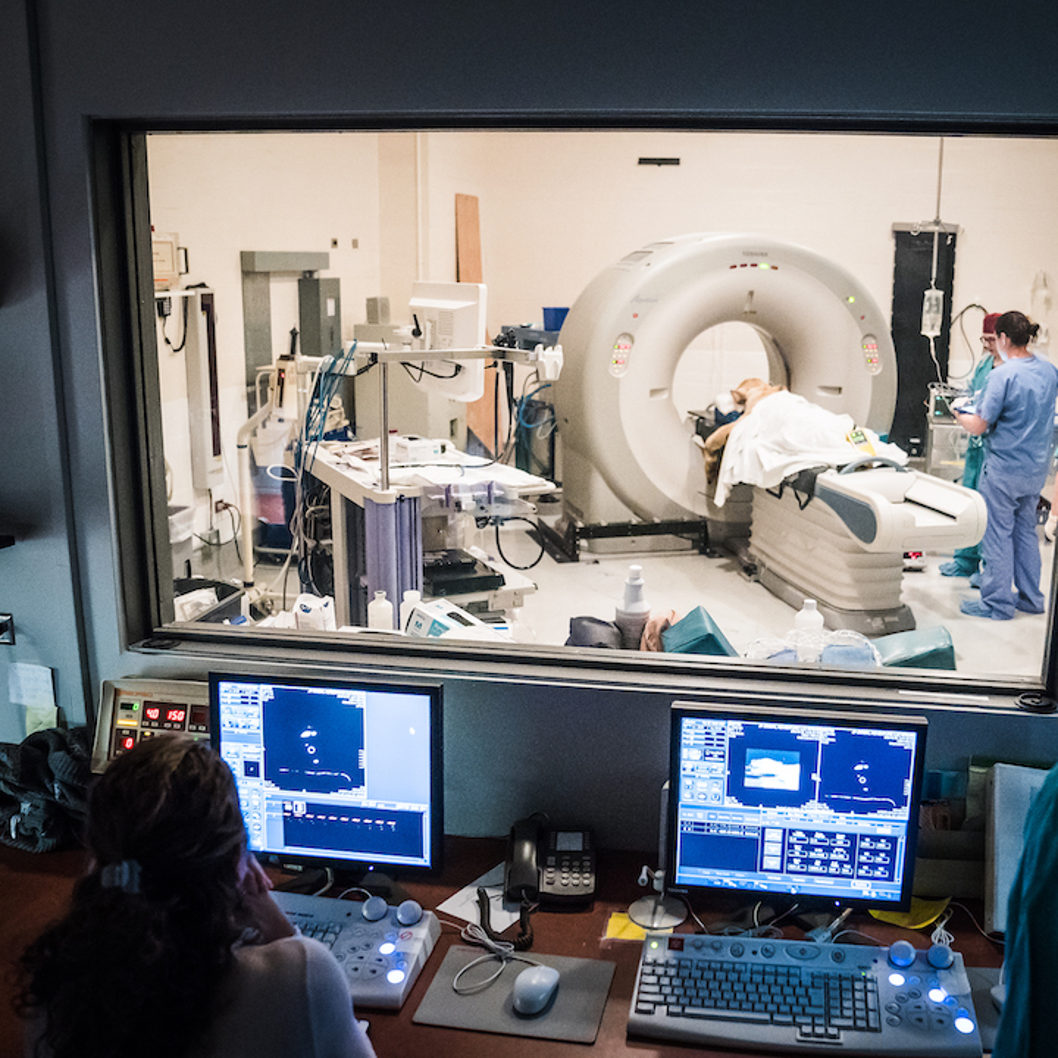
**Question:** Is the computer monitor @ [795, 803] more than 3 ft in width? Reply YES or NO.
**Answer:** NO

**Question:** Depth estimate for the keyboard @ [368, 942], please. A rough figure will do. Tell me briefly.
**Answer:** The keyboard @ [368, 942] sits about 9 ft away.

